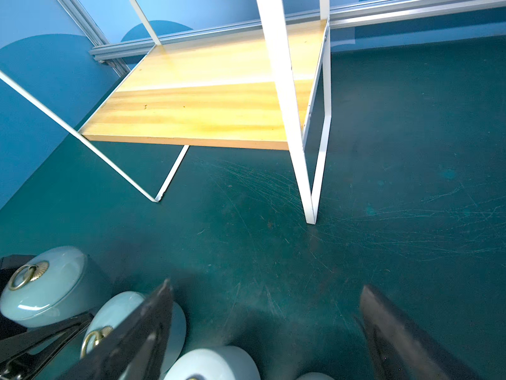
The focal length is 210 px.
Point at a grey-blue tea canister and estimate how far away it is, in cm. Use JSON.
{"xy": [60, 285], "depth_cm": 23.6}
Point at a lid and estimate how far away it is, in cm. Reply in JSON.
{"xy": [27, 301], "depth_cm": 22.2}
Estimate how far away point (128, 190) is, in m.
0.445
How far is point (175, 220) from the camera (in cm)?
37.6
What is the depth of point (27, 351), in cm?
21.7
